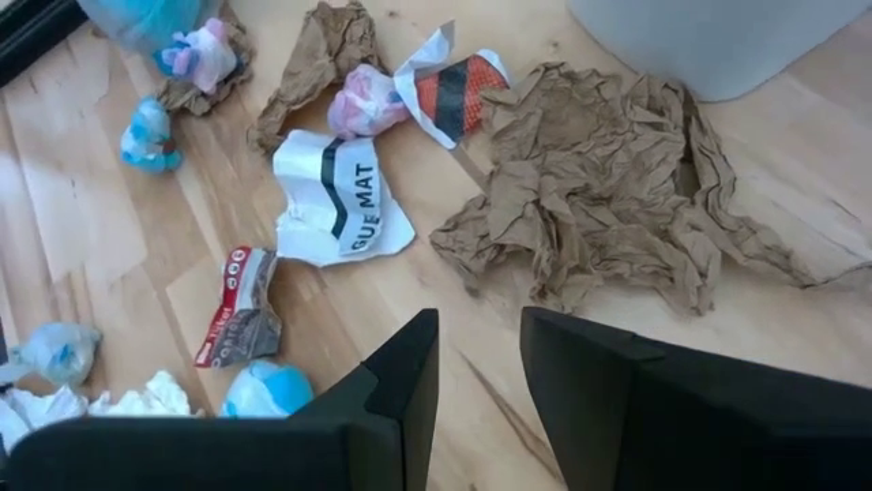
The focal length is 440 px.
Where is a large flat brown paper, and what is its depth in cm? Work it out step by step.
Pixel: (600, 192)
Endpoints: (623, 280), (655, 78)
Size in pixels = √((655 − 623)² + (280 − 78)²) = 205 px
Real size ≈ 11.0 cm
Distance = focal length × real size / size in pixels = 440 × 11.0 / 205 = 23.6 cm
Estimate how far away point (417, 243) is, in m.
0.279
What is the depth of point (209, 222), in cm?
32.9
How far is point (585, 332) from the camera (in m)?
0.081
